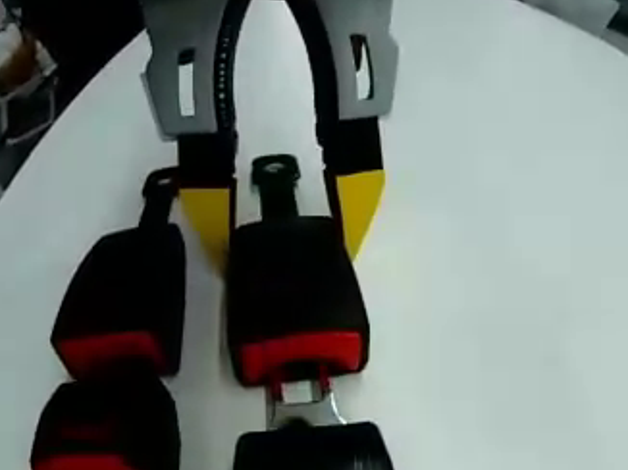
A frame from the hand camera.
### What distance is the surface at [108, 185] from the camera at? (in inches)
10.5 in

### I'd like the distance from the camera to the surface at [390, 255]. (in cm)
20.5 cm

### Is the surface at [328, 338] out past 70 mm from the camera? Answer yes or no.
yes

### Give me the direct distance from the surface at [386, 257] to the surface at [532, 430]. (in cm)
10.9 cm

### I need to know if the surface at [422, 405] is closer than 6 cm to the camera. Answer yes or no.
no

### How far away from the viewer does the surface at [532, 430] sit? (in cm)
13.3 cm

